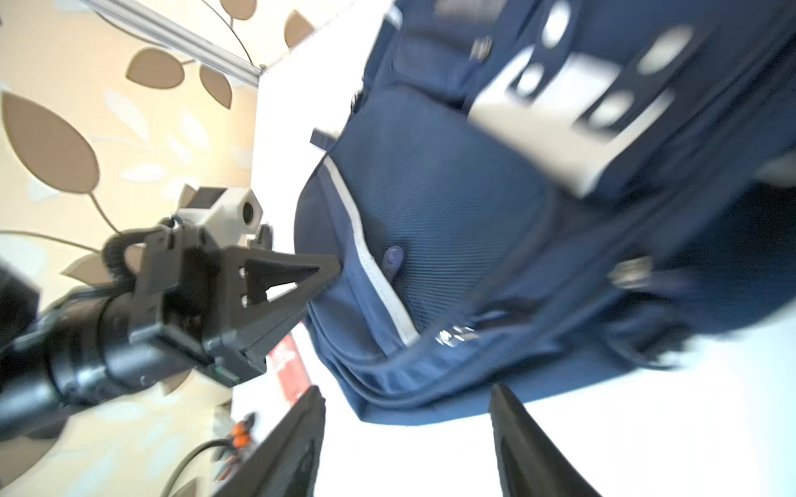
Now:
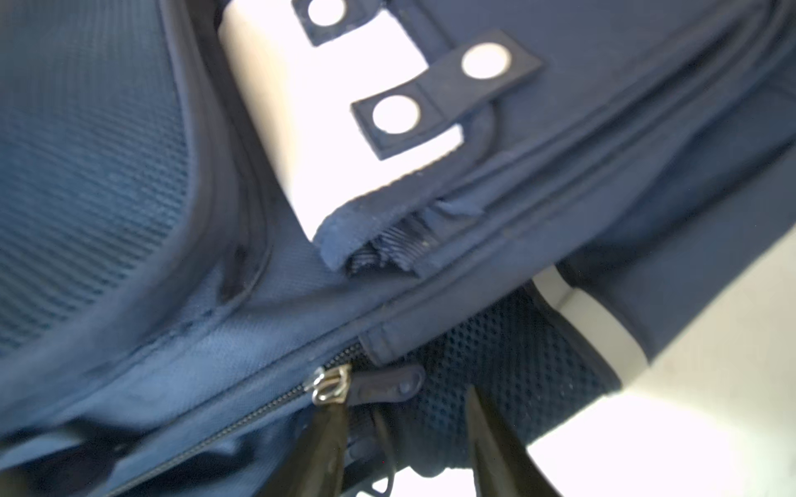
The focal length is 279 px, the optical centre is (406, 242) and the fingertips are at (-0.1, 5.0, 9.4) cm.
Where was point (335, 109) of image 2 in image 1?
[565, 129]
